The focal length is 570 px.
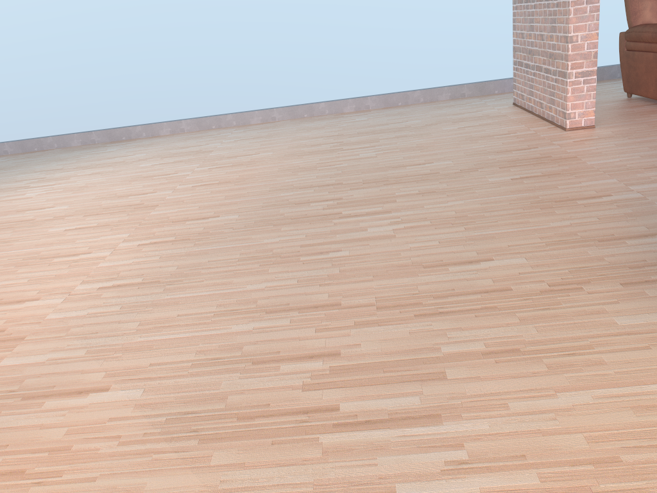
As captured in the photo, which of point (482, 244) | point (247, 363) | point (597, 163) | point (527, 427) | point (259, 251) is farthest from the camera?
point (597, 163)

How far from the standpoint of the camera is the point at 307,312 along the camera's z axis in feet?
6.68

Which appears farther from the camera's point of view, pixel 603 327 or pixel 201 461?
pixel 603 327

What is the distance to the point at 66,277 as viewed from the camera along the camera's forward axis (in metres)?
2.67

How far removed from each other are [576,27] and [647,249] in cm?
234

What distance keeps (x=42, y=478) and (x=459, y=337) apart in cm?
120

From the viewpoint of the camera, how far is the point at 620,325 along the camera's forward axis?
171 centimetres

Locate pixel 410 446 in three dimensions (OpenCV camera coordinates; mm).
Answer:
(195, 473, 1345)

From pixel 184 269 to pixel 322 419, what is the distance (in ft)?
4.32

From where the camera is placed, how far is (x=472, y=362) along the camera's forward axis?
1.63m

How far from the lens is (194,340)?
1.95 metres

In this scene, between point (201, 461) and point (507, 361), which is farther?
point (507, 361)

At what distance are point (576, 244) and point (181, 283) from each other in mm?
1642

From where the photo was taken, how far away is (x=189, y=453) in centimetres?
142

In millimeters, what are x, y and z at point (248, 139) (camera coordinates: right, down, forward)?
(-773, -1033, 5503)

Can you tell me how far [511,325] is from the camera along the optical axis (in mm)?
1784

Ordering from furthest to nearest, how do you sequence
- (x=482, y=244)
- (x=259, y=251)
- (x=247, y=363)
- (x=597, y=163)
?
(x=597, y=163) > (x=259, y=251) > (x=482, y=244) > (x=247, y=363)

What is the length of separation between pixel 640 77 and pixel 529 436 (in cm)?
437

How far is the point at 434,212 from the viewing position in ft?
9.41

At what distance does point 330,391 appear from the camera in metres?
1.59

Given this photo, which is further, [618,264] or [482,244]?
[482,244]

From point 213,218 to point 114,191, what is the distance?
4.38ft

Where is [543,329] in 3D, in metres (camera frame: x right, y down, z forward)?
(0.66, 0.25, 1.74)
